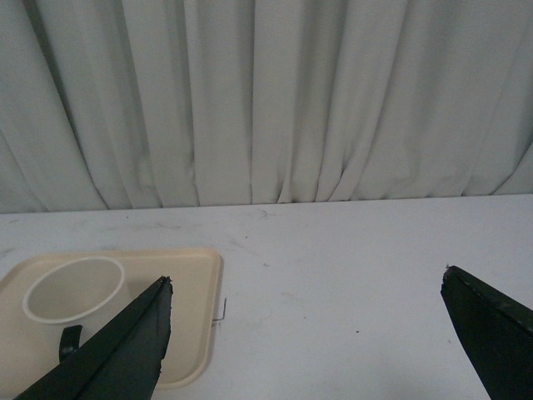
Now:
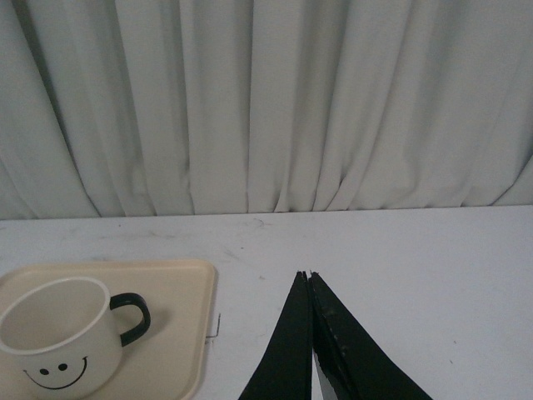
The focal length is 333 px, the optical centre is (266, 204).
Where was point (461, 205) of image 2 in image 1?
[462, 194]
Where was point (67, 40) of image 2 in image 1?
[76, 37]
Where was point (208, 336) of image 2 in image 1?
[215, 319]
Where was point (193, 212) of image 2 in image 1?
[198, 204]
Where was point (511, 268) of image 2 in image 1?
[510, 254]
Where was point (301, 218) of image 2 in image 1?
[304, 209]
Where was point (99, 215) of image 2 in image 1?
[107, 207]
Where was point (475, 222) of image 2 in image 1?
[475, 210]
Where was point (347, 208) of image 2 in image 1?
[349, 199]
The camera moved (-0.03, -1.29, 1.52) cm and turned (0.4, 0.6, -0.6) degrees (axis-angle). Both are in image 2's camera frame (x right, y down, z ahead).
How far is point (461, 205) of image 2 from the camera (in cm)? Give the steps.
Match in image 1: (462, 194)
Lens distortion: small
Without the rotation = (462, 194) rotated by (-0.4, -0.6, 0.6) degrees = (457, 198)
Shift in y = 198 - 205 = -7 px, too small to triangulate
Estimated depth ≈ 65.8 cm
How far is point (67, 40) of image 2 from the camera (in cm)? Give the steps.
Match in image 1: (76, 37)
Lens distortion: small
Without the rotation = (76, 37) rotated by (-0.4, -0.6, 0.6) degrees = (74, 37)
Shift in x = 74 - 67 = 7 px, too small to triangulate
Estimated depth ≈ 44.0 cm
